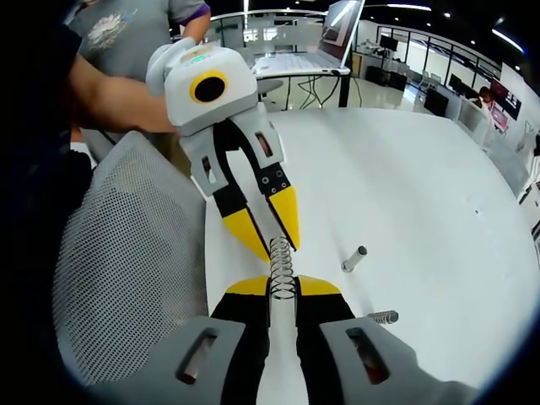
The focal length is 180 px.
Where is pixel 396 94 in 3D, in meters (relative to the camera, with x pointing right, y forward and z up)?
(2.911, 3.081, 2.556)

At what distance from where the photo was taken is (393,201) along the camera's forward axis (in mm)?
269

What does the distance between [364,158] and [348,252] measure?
22.0 cm

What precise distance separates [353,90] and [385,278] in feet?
12.313

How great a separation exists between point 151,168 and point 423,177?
521 mm

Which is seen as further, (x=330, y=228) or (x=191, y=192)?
(x=191, y=192)

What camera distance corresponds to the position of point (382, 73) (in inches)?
125.09

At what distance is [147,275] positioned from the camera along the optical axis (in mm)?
164

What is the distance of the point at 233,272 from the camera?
214 mm

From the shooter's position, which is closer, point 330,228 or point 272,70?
point 330,228

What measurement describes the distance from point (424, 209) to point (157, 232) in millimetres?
445

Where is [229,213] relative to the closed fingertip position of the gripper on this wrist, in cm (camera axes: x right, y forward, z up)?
(-4.0, 0.5, 5.1)

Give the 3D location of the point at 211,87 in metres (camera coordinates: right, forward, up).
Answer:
(-0.046, 0.101, 0.078)

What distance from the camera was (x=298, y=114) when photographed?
48.3 centimetres

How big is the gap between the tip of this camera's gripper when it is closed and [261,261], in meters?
0.102

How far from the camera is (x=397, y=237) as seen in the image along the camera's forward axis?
0.226 m

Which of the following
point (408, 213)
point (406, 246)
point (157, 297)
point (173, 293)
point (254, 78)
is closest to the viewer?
point (254, 78)

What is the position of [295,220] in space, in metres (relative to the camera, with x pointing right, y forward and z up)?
(0.014, 0.133, -0.017)

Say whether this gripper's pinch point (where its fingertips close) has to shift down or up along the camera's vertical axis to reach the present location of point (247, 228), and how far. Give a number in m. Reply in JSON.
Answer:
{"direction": "up", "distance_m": 0.040}

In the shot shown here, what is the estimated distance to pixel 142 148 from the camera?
0.617ft

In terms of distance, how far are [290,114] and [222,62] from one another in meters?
0.433

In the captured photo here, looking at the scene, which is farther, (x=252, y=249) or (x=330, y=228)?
(x=330, y=228)

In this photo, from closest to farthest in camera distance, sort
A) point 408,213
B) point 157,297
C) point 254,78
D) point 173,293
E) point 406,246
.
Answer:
point 254,78, point 157,297, point 173,293, point 406,246, point 408,213

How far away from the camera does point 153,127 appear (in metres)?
0.208

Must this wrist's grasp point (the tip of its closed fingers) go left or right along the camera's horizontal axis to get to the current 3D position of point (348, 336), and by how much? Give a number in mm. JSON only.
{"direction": "right", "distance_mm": 21}

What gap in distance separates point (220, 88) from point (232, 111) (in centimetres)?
3.1

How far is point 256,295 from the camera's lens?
0.080 metres
